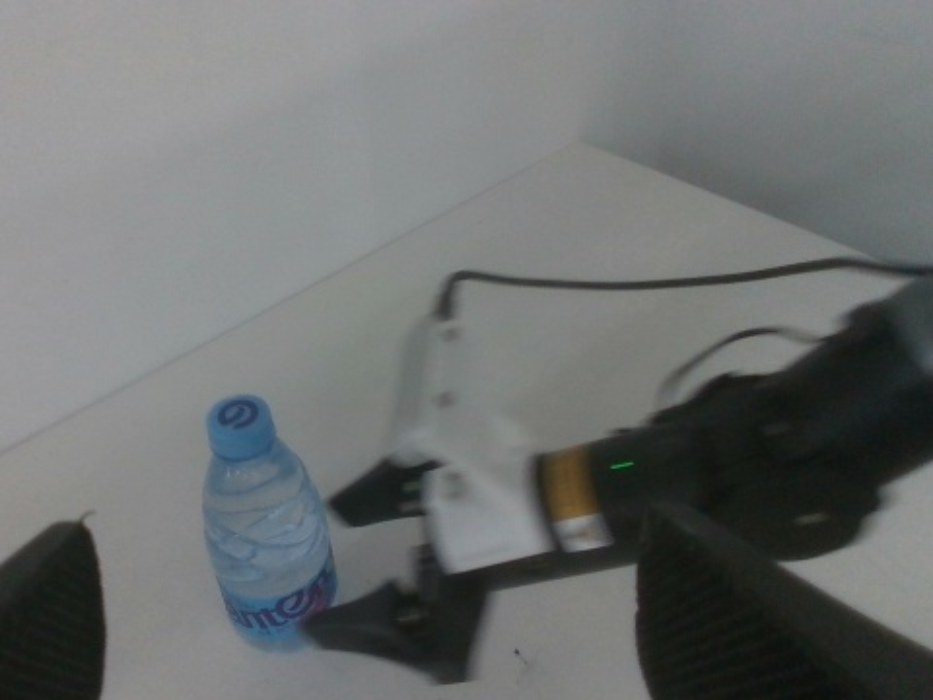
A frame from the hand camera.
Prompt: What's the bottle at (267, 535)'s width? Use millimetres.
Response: Approx. 65 mm.

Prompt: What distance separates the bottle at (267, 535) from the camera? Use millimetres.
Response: Approx. 440 mm.

